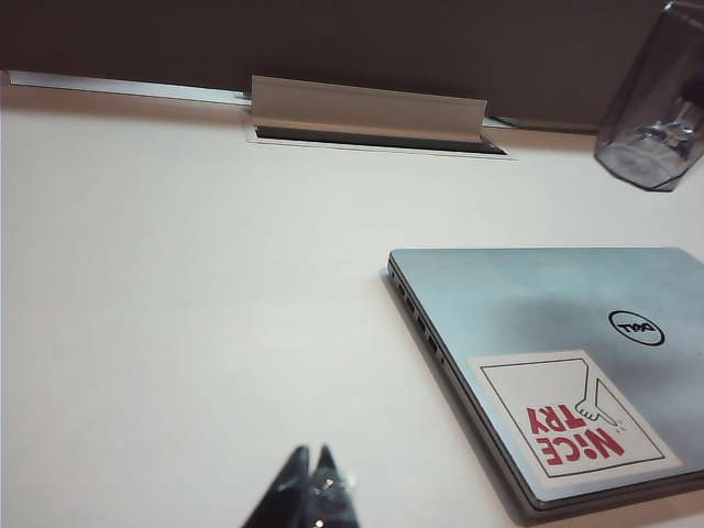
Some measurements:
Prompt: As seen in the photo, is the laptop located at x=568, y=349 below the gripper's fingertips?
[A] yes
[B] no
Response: B

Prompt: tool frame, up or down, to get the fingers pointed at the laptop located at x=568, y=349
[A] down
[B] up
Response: A

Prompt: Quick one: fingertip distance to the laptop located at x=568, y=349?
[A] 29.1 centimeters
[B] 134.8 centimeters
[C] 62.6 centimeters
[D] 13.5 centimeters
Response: A

